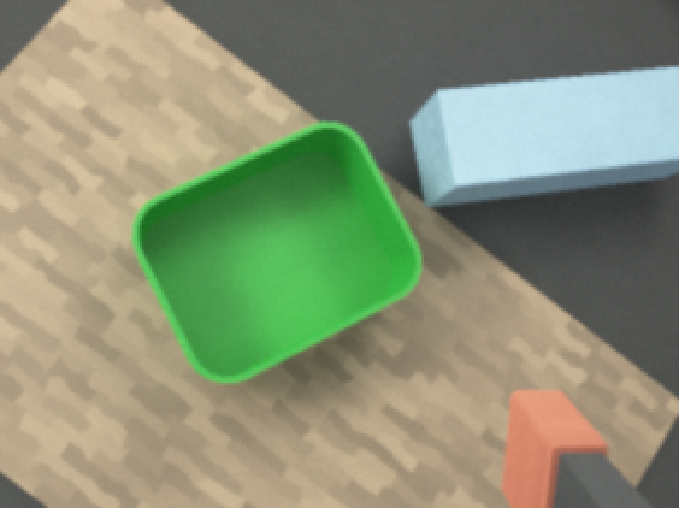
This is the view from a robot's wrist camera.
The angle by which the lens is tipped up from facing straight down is 16 degrees.
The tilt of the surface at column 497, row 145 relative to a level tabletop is 0 degrees.
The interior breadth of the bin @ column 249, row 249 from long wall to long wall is 10 cm.
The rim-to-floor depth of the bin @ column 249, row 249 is 5 cm.
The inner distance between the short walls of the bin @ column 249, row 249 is 14 cm.
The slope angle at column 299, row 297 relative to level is 0 degrees.
